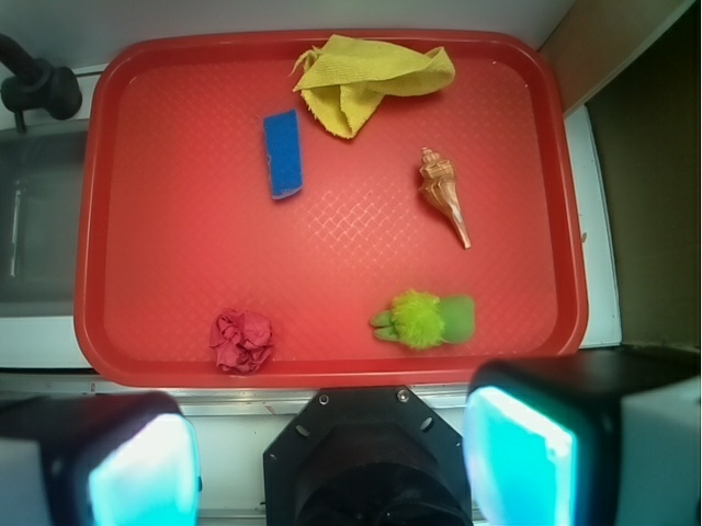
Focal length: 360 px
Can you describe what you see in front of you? I see a red tray holding a yellow cloth, a blue block that looks like a sponge, a spiral seashell, a fuzzy green item and a crumpled ball of reddish-pink material. The items are spread out with empty space between them. A gray basin and a black faucet are to the left of the tray, and parts of my gripper show along the bottom.
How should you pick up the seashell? Gently, to avoid chipping it.
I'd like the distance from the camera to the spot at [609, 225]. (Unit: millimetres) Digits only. 314
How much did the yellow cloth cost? I can't tell its price from a photo.
